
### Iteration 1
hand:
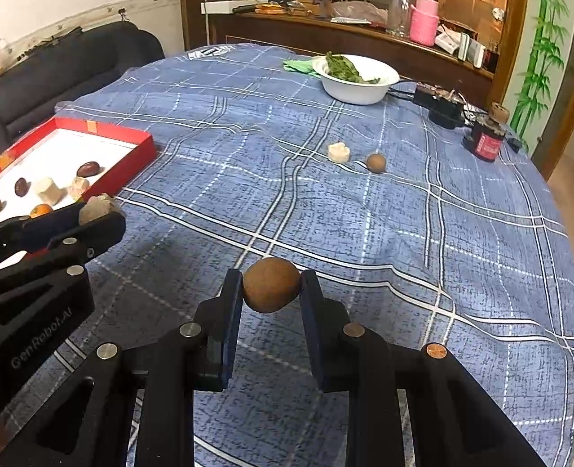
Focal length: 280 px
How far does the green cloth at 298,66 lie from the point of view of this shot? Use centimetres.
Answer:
50.9 centimetres
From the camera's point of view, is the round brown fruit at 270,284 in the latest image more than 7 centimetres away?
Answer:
Yep
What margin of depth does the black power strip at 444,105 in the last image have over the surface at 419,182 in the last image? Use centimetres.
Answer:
8.6 centimetres

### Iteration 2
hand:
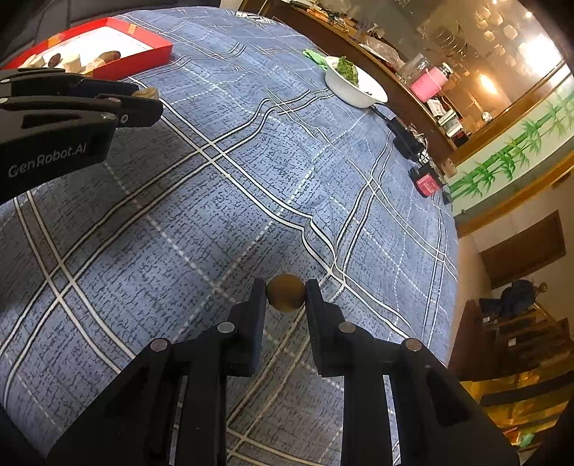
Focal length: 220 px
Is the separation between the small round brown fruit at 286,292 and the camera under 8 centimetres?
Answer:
Nope
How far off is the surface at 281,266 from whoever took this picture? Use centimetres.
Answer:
16.0 centimetres
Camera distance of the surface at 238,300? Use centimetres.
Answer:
13.3 centimetres
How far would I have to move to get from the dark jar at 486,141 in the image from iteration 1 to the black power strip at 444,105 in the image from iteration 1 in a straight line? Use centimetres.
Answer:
9.5 centimetres
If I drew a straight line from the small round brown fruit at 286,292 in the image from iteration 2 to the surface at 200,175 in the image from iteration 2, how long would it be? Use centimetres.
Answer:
11.2 centimetres
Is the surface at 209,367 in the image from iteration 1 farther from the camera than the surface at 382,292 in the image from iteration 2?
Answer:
Nope
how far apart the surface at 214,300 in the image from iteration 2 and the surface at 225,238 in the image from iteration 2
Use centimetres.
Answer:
4.4 centimetres
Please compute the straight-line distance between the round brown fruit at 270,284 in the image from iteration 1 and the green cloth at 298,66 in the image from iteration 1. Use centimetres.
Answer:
54.8 centimetres
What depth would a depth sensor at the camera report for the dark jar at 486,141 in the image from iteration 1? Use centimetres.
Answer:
32.1 centimetres
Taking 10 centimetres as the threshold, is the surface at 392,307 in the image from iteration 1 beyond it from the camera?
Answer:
Yep
